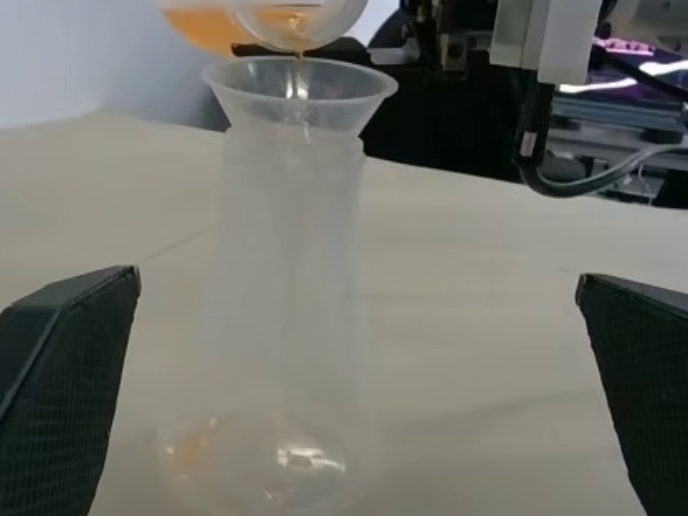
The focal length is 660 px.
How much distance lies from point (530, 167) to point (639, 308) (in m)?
0.168

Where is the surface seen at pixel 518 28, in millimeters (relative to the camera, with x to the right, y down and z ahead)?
(58, -76, 218)

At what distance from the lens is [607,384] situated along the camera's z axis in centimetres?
9.5

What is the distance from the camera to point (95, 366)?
0.265ft

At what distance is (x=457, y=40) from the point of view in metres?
0.237

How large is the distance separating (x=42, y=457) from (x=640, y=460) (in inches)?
2.82

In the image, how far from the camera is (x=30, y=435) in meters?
0.063

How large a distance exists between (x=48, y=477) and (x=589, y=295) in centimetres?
7.8

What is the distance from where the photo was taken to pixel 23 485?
0.202 ft

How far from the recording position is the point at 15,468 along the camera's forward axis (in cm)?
6.0

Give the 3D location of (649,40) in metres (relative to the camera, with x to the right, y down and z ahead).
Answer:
(0.118, -0.084, 0.255)

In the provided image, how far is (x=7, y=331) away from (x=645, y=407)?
0.077 metres

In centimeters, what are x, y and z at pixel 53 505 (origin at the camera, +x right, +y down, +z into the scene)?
(-3.1, 2.7, 6.8)

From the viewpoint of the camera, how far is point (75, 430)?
7.3cm

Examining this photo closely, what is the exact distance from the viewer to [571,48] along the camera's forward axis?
0.694ft

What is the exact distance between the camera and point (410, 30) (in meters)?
0.270
